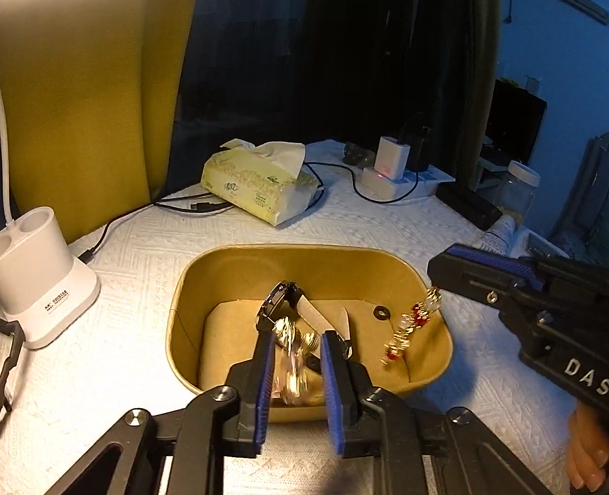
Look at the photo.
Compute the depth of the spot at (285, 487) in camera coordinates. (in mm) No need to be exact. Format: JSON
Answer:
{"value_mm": 119}
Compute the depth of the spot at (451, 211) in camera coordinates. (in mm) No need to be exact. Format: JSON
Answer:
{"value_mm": 421}
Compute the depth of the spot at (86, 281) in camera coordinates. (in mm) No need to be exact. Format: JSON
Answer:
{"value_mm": 205}
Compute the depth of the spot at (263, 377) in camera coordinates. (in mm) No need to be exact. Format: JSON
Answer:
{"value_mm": 86}
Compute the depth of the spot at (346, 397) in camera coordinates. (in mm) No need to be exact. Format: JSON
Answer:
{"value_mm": 76}
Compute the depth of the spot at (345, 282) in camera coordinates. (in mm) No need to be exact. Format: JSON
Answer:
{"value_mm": 227}
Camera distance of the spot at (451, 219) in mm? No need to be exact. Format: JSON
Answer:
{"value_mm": 398}
